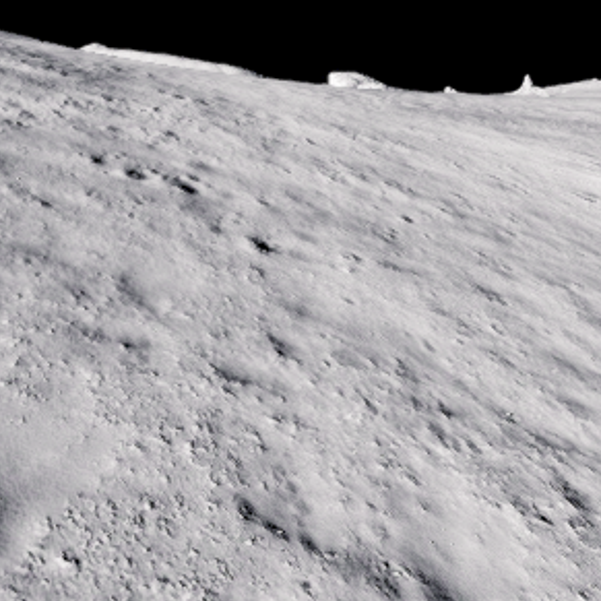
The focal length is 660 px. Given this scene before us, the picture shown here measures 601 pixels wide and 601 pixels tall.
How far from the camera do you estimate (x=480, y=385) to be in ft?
30.7

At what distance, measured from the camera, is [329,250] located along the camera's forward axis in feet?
41.1

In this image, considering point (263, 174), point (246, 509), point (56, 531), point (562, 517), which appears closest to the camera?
point (56, 531)

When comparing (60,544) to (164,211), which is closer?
(60,544)

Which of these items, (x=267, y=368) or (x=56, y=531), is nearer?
(x=56, y=531)

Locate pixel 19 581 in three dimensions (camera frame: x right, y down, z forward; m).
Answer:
(-2.10, 2.09, 5.44)

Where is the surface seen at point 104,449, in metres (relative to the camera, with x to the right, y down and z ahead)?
(-1.89, 1.41, 6.84)

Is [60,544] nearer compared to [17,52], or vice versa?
[60,544]

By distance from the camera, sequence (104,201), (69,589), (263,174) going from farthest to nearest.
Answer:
(263,174) > (104,201) > (69,589)

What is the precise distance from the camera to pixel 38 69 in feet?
83.4

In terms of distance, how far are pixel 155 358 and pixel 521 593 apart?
478 centimetres

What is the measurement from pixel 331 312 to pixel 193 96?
59.3 ft

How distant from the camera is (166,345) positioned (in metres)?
8.67

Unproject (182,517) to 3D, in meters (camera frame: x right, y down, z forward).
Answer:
(-1.03, 1.91, 6.31)

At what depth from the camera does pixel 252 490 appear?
6793mm

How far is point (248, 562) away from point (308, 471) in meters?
1.34

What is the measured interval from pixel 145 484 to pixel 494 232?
11.1 metres

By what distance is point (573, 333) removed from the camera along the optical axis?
11.2 m

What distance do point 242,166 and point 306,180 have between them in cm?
167

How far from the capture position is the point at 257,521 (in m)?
6.46

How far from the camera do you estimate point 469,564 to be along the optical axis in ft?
21.4

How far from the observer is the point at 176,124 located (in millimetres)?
19768

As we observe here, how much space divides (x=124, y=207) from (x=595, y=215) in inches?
483
